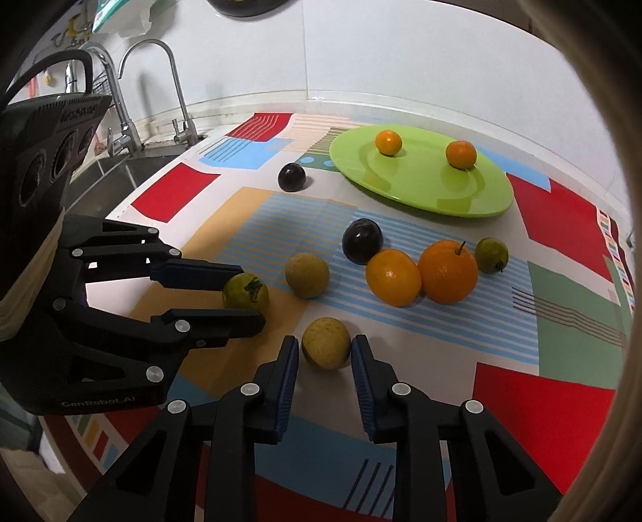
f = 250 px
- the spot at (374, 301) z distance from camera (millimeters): 151
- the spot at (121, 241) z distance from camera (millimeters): 110
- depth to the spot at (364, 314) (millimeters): 146
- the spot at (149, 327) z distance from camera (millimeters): 80
